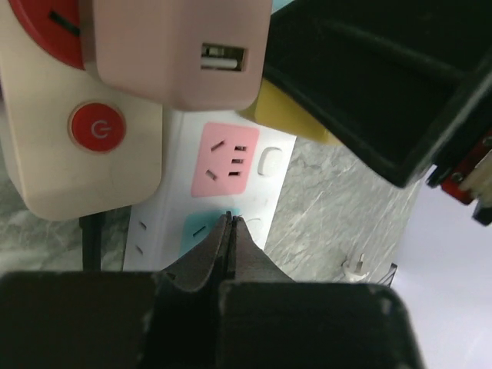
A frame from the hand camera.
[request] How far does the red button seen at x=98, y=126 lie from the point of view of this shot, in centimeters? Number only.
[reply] 9.4
